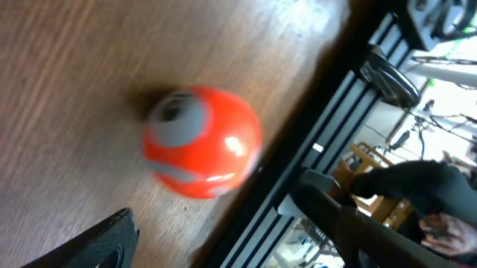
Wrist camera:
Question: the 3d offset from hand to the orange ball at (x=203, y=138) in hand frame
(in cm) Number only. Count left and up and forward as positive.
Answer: [1.5, 2.6, 2.1]

